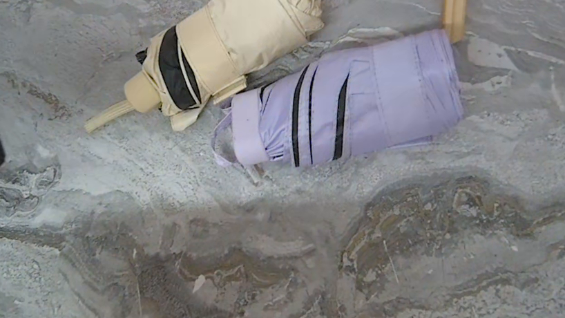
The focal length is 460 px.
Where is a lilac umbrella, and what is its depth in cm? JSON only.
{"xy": [375, 97], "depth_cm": 29.9}
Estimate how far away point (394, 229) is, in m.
0.305
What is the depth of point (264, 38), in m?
0.346
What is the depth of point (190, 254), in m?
0.350
